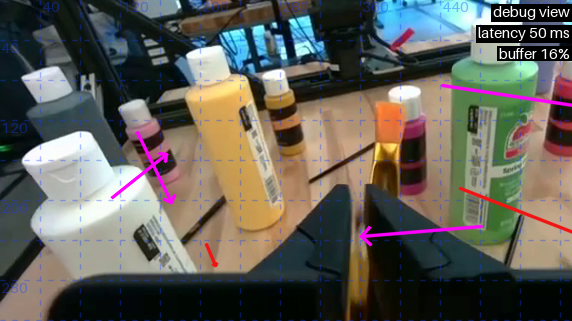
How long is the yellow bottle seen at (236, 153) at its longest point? 16.4 cm.
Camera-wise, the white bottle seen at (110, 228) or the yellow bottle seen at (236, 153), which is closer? The white bottle.
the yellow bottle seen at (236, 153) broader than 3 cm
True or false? True.
